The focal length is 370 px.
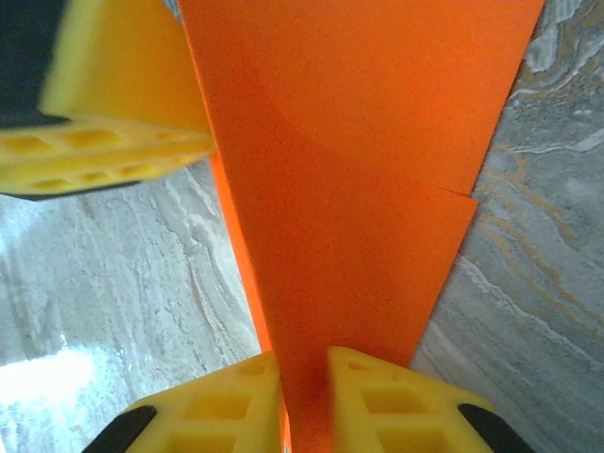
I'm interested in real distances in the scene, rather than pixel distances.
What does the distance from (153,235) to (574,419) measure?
5.56 inches

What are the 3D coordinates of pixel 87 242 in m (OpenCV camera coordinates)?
(-0.106, 0.007, 0.179)

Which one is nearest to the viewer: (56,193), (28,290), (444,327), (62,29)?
(62,29)

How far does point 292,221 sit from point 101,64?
51mm

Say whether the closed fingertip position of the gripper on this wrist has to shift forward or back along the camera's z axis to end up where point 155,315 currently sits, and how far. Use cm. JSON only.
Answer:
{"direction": "forward", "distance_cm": 5.1}

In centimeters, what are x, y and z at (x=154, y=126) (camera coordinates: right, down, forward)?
(-3.1, -2.1, 7.6)

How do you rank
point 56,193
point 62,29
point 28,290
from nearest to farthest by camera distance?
point 62,29, point 56,193, point 28,290

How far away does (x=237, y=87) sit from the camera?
0.09 metres

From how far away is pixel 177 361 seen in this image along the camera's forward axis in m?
0.14

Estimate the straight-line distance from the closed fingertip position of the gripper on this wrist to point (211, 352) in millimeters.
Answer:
46

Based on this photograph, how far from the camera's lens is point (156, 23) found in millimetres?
74

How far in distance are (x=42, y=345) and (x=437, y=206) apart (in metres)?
0.22

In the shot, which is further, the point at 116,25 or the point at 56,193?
the point at 56,193

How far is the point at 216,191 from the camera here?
129 mm

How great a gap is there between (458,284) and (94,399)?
0.552ft

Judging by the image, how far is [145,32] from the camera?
7.2 centimetres

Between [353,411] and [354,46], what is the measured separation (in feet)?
0.27

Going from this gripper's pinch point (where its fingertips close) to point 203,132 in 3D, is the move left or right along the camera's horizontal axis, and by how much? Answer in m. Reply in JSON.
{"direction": "left", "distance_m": 0.024}

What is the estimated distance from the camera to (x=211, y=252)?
0.422 ft

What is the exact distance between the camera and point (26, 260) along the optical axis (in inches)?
8.65

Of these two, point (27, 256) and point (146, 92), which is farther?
point (27, 256)

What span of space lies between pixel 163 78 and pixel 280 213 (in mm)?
39

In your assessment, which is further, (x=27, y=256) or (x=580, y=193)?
(x=27, y=256)

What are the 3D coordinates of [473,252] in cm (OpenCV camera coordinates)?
(3.8, 0.6, 8.1)

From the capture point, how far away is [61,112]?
0.06 meters

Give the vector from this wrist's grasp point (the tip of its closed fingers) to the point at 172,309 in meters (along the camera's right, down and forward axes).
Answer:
(-0.051, -0.004, 0.046)

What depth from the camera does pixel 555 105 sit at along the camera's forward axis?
2.92 inches
